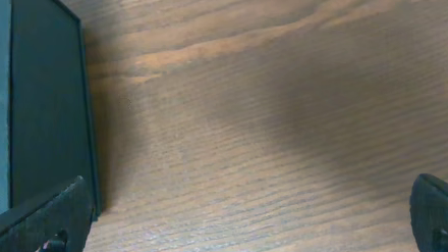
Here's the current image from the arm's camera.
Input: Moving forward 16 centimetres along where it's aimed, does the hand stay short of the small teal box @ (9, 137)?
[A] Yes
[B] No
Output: [B] No
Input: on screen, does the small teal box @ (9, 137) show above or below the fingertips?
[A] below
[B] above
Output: [B] above
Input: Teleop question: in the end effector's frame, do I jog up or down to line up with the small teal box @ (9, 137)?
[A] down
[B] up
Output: [A] down
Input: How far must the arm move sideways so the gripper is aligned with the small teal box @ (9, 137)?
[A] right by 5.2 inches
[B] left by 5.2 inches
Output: [B] left by 5.2 inches
